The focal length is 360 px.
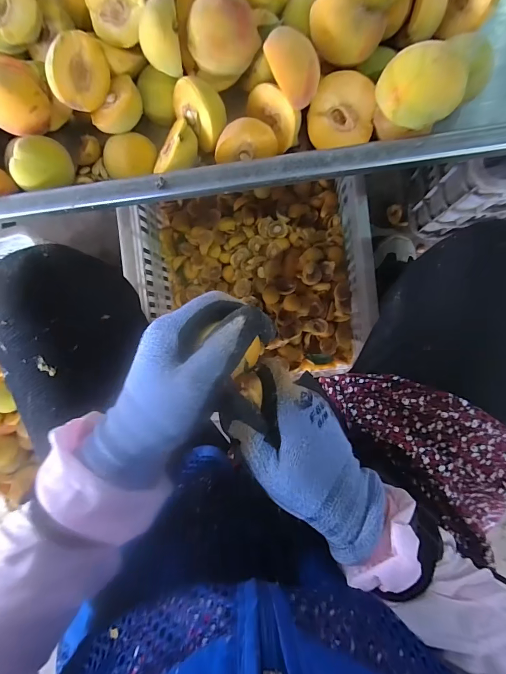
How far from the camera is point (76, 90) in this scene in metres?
0.325

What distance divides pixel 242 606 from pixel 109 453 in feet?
0.369

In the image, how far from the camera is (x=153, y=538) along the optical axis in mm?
281

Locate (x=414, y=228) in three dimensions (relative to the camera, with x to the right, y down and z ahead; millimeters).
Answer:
(331, -224, 734)

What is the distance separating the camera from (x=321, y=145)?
33.3 cm

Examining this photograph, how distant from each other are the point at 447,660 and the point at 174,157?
44.2 cm

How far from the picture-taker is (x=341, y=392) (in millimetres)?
344

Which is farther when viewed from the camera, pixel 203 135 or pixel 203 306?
pixel 203 135

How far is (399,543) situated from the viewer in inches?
9.12

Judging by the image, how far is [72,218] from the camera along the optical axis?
2.756 ft

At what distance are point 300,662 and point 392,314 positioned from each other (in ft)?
0.935

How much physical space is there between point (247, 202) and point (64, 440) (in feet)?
1.612

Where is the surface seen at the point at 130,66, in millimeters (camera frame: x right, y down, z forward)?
(-118, -261, 344)

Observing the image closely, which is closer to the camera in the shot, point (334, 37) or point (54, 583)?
point (54, 583)

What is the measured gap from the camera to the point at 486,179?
0.469 metres

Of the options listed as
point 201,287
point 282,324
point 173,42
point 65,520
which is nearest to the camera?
point 65,520

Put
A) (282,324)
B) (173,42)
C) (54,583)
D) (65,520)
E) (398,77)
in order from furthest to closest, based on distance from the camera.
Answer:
1. (282,324)
2. (173,42)
3. (398,77)
4. (54,583)
5. (65,520)

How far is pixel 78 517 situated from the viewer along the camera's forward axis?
0.213m

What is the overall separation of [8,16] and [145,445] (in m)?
0.397

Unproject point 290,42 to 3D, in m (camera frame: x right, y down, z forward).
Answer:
(0.030, -0.232, 0.281)

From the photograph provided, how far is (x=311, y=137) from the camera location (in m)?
0.331

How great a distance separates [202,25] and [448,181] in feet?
1.454

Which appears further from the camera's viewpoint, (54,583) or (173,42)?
(173,42)
